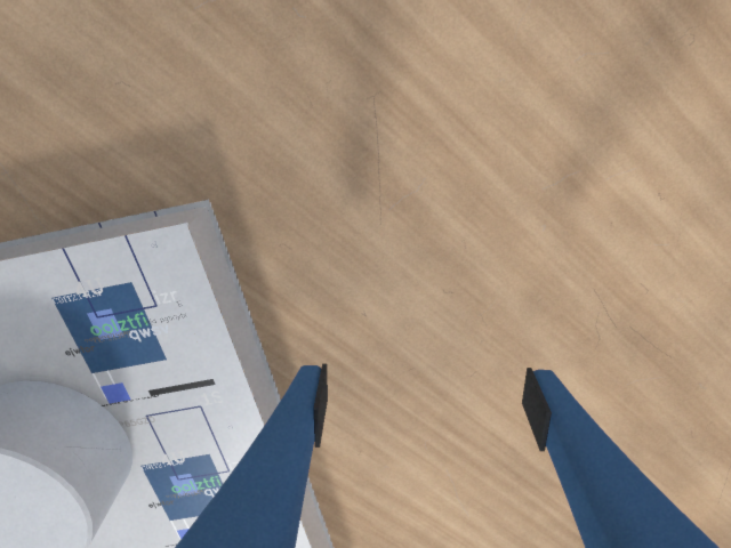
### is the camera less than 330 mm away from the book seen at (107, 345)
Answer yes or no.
Yes

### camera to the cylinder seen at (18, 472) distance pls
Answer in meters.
Roughly 0.166 m

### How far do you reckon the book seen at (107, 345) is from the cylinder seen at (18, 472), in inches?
Roughly 1.8 in

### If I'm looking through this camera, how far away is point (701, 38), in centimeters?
Roughly 16.3 cm

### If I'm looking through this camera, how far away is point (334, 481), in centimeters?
Roughly 24.5 cm

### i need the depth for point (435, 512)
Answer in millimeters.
Roughly 252 mm

